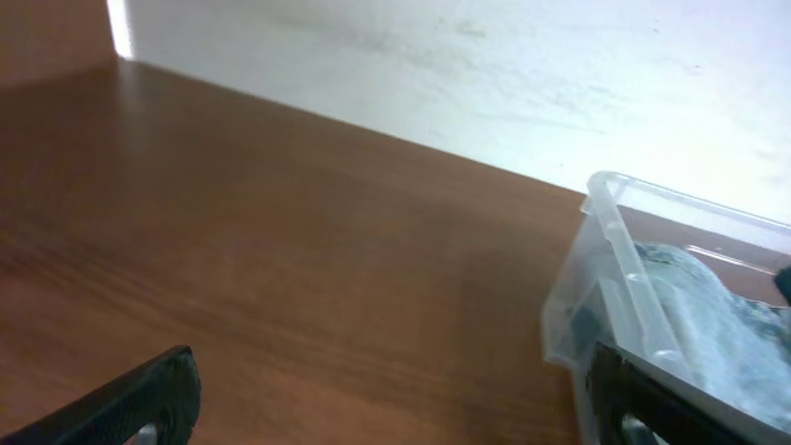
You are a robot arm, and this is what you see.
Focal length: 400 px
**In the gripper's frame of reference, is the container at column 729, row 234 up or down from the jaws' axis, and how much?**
down by 7.5 cm

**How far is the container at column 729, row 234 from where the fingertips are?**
34.8 cm

